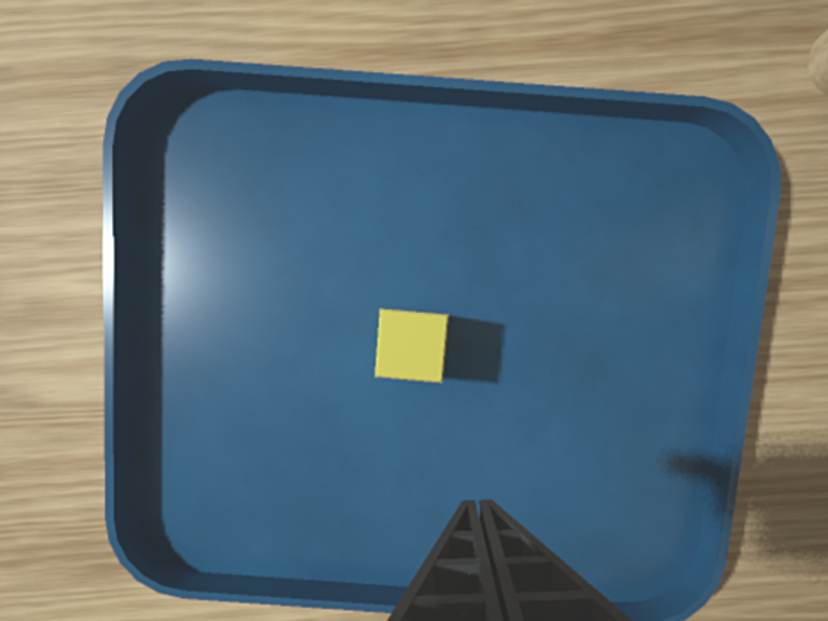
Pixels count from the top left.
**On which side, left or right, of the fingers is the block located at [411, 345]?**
left

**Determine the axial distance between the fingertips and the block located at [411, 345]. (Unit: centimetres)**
7.3 cm

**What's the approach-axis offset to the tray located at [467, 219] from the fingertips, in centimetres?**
10.1 cm

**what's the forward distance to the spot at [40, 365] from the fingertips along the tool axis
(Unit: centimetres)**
10.8 cm

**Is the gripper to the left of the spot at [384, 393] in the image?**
no

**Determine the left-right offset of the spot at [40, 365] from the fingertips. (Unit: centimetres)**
21.5 cm to the left

